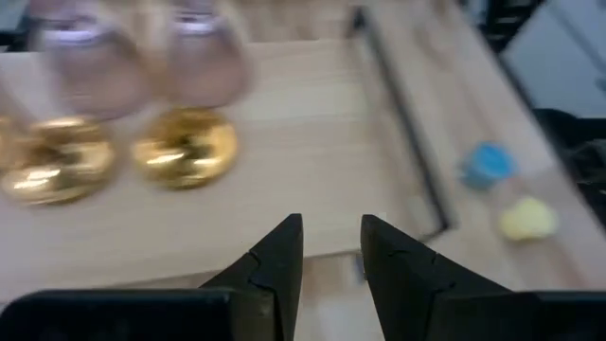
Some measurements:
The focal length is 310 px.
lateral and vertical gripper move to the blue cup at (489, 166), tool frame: right: 8.3 in / down: 2.4 in
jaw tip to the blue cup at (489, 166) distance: 13.2 in
